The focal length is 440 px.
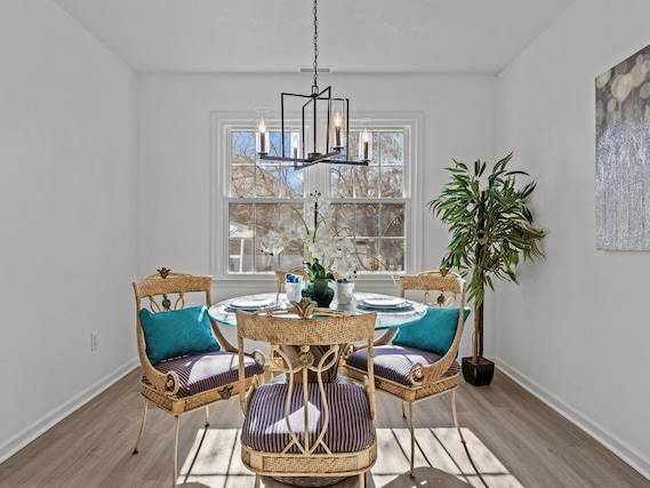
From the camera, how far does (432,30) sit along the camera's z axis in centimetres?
323

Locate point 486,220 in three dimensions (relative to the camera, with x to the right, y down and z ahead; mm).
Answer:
(1243, -185, 3377)

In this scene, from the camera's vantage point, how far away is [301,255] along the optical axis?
415 centimetres

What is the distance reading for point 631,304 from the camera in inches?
94.3

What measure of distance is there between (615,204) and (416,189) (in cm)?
184

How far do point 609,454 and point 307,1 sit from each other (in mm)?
3249

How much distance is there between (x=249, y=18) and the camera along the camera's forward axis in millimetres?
3045

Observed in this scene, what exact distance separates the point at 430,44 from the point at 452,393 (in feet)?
8.58

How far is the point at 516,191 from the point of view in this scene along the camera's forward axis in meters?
3.71

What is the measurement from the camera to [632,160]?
2348mm

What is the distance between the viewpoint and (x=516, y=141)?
12.3 ft

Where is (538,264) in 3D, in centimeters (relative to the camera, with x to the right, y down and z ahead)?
(164, 16, 336)

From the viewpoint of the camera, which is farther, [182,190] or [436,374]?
[182,190]

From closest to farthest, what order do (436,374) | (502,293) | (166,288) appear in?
(436,374) < (166,288) < (502,293)

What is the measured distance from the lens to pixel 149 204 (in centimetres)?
405

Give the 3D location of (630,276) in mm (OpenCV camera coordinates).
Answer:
(1666, 175, 2399)

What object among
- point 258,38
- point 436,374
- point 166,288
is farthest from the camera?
point 258,38

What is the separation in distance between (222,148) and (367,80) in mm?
1506

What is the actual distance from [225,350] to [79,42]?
244cm

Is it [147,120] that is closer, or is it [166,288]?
[166,288]

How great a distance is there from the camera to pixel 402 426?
2.81 metres

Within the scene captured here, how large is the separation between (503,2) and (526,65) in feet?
2.87
